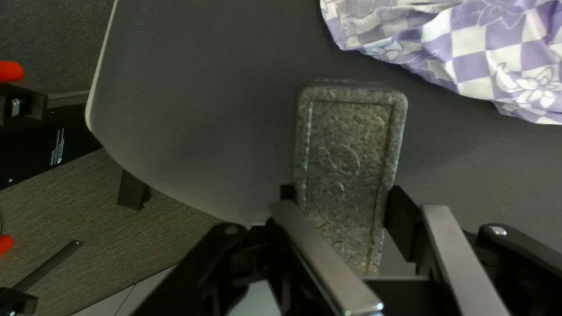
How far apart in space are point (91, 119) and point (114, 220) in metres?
1.002

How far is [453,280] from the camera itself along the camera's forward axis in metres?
0.085

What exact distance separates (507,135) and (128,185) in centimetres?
100.2

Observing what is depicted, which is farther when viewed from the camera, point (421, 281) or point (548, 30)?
point (548, 30)

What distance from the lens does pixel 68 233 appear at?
3.588 feet

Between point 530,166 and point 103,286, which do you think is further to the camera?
point 103,286

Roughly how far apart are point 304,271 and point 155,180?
17.4 cm

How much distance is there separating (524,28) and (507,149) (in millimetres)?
86

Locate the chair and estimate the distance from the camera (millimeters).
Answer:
(184,110), 208 millimeters

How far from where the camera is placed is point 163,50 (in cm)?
19.4

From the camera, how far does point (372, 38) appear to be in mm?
178

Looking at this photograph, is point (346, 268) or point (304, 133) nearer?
point (346, 268)

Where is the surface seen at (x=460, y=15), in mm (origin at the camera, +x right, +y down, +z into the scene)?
(86, -70, 155)

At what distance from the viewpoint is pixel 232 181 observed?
227 mm

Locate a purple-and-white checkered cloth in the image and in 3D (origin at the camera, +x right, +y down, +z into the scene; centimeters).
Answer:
(465, 52), at (9.4, -5.5, 16.6)

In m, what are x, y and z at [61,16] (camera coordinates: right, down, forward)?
(-0.611, -0.398, 0.892)

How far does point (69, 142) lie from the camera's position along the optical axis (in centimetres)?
53.7

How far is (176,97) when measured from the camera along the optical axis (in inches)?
8.05

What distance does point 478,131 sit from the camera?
0.680 ft

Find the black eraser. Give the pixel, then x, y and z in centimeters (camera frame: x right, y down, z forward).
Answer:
(351, 149), at (3.4, -0.5, 15.9)
